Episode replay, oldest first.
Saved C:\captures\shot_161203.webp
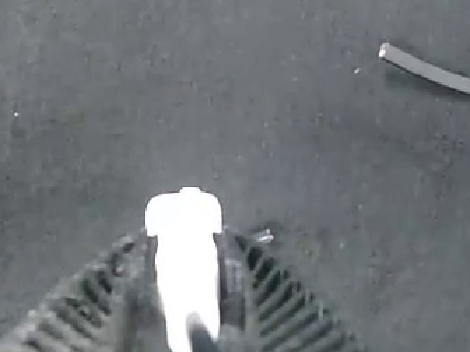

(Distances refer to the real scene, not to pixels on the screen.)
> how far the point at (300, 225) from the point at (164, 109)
approx 5.8 centimeters
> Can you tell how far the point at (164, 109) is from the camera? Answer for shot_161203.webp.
The point at (164, 109) sits about 20.0 centimeters away.
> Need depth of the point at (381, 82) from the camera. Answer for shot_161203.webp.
The camera is 20.7 centimeters from the point at (381, 82).
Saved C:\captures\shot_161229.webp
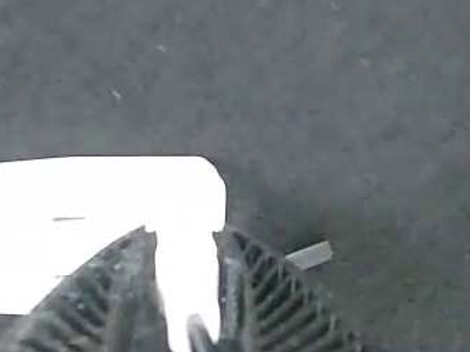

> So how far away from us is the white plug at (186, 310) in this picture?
The white plug at (186, 310) sits about 12.0 centimeters away.
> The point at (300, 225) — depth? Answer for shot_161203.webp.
20.8 centimeters, roughly.
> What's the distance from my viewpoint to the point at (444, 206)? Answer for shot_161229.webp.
Around 15.3 centimeters.
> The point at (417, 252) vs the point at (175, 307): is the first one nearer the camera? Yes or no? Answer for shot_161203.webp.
no
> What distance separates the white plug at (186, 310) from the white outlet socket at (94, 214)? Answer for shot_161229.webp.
Straight line: 2.9 centimeters.
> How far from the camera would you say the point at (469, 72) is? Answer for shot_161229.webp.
14.4 centimeters from the camera.
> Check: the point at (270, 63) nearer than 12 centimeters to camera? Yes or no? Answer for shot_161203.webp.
no
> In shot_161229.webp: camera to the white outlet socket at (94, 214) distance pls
The white outlet socket at (94, 214) sits about 13.1 centimeters away.
